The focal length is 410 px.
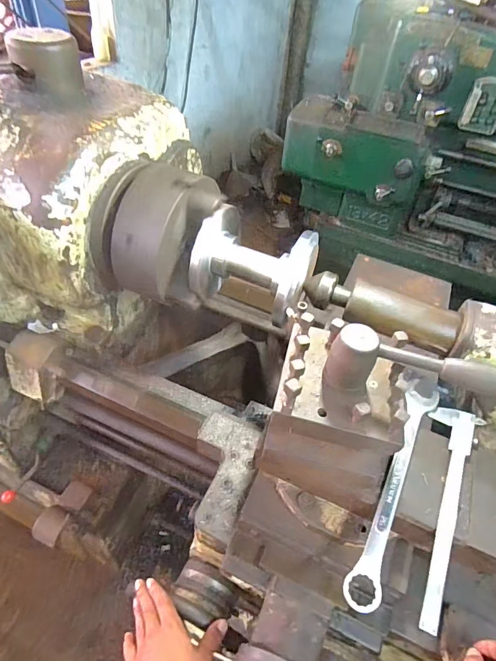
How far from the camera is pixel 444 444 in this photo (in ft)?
1.821

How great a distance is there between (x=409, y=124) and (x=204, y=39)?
1.354 meters

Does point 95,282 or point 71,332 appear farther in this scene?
point 71,332

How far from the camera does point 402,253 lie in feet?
6.559

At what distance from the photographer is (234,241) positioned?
0.680m

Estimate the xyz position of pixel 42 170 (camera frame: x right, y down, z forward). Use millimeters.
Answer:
(-292, -228, 587)

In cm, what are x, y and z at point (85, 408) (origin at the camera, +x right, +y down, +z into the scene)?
(-35.1, 16.8, 88.9)

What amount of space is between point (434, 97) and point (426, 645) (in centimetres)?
179.6

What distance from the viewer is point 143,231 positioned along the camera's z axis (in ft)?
2.036

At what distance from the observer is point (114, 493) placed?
1031 millimetres

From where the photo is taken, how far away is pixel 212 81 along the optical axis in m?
2.547

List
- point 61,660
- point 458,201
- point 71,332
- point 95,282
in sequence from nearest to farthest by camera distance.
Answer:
point 95,282
point 71,332
point 61,660
point 458,201

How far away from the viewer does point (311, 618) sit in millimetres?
500

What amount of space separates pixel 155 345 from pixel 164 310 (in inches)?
4.05

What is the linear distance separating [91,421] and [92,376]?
207 millimetres

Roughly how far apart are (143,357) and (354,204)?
1398mm

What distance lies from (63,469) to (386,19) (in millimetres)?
1970

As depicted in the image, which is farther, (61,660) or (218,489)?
(61,660)

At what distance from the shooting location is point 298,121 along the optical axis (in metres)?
1.752

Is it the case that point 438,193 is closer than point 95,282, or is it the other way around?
point 95,282

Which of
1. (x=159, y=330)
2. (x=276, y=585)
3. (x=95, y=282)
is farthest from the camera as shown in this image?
(x=159, y=330)

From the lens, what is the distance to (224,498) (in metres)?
0.603

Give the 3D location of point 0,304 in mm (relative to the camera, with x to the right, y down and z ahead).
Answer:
(-457, -47, 760)
